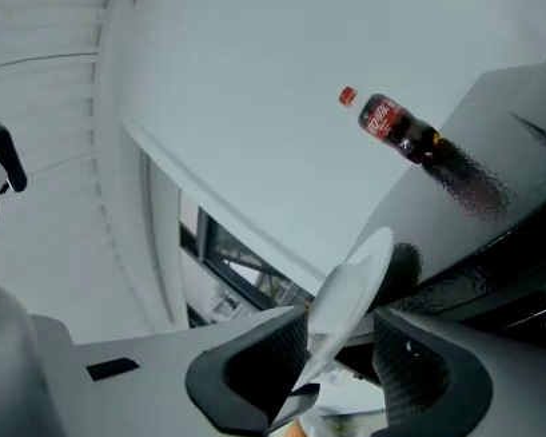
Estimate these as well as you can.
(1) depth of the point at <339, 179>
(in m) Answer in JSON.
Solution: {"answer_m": 0.506}
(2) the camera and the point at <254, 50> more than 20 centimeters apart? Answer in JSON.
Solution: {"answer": true}
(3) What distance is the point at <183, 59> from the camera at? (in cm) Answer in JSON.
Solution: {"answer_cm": 67.1}
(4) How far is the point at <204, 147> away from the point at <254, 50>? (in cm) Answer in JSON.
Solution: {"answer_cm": 39.3}
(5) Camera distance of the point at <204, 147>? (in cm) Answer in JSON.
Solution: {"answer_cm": 76.9}
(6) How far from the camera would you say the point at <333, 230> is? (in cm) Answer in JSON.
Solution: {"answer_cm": 58.5}
